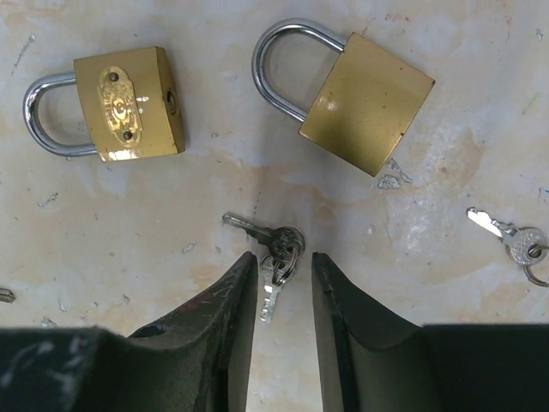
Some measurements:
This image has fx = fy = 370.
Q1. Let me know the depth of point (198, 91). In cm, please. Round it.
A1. 14cm

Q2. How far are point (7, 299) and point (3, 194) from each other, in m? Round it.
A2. 0.05m

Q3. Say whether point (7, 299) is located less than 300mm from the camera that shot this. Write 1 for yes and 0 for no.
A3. 1

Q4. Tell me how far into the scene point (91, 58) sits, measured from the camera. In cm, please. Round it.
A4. 13cm

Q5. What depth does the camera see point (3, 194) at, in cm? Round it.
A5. 16cm

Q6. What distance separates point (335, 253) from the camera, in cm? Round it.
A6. 15cm

